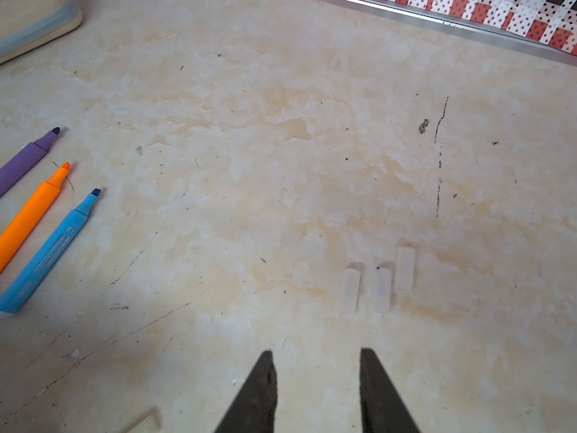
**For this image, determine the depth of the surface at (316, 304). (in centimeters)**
25.5 cm.

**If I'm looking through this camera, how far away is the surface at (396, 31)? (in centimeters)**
35.8 cm.

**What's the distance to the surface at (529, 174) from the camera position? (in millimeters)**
275 mm.

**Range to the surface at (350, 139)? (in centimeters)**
30.9 cm.

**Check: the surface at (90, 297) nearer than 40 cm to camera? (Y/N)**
Y.

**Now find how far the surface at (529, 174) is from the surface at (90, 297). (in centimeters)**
44.6 cm.

